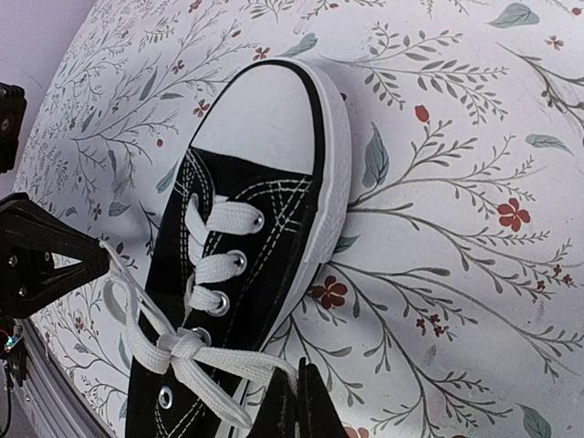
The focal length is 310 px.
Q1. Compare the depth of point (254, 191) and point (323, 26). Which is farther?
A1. point (323, 26)

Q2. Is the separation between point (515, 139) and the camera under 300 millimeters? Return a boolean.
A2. true

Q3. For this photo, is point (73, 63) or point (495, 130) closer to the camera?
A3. point (495, 130)

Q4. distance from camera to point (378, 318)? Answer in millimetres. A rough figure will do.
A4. 125 millimeters

